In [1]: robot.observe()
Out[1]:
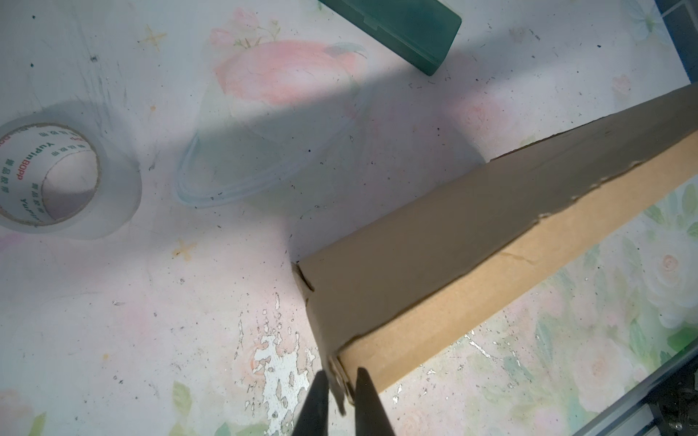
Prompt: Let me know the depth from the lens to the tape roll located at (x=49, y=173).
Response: 23.6 cm

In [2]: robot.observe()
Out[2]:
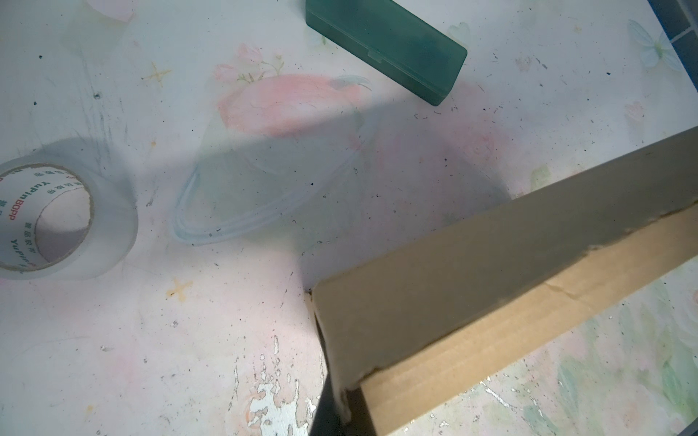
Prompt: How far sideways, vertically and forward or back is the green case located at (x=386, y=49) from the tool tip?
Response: right by 6.0 cm / up by 14.5 cm / forward by 29.4 cm

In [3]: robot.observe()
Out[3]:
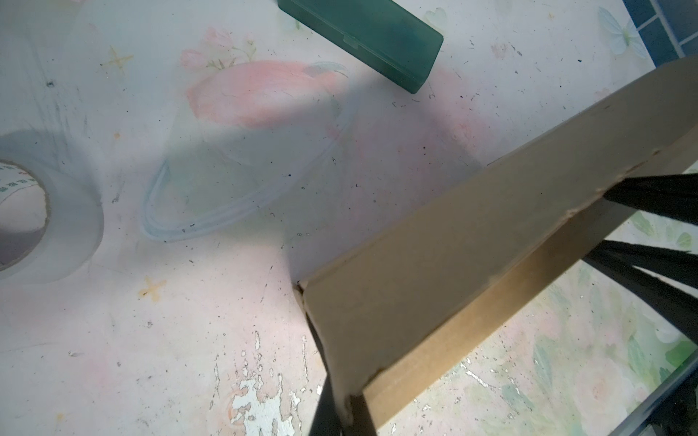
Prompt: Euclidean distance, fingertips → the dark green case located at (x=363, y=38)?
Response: 33.2 cm

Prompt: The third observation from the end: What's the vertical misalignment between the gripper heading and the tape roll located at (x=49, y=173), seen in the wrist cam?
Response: up by 3.5 cm

